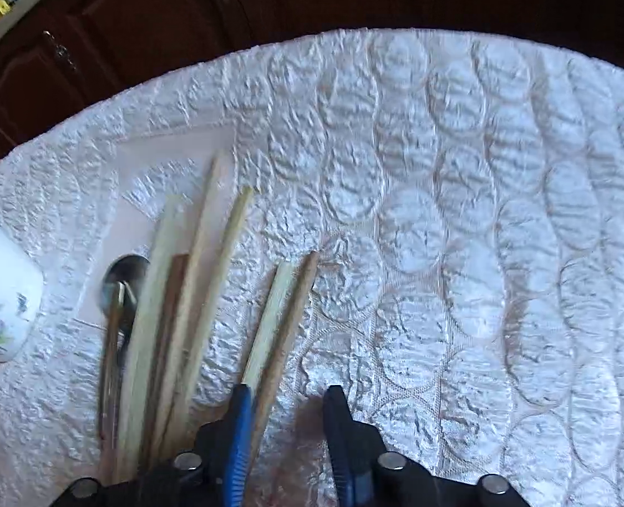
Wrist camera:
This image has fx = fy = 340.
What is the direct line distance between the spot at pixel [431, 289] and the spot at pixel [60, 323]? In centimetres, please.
Just about 21.7 centimetres.
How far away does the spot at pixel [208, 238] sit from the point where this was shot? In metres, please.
Estimated at 0.173 metres.
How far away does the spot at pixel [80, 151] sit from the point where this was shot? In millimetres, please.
Estimated at 217 millimetres.
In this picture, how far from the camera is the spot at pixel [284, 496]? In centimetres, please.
I'd estimate 10.2 centimetres.
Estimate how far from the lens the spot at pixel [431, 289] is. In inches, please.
I'd say 5.3 inches.
